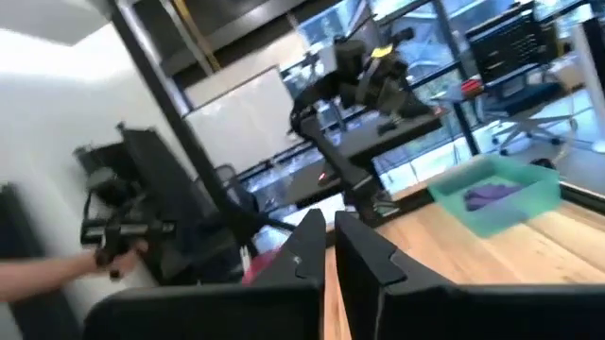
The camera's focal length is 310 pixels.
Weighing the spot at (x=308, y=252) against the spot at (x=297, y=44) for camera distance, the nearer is the spot at (x=308, y=252).
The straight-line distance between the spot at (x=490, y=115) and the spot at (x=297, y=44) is 2.16 metres.
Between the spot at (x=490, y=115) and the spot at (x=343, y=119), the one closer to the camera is the spot at (x=490, y=115).
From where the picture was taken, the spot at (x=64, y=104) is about 2.86 metres away.
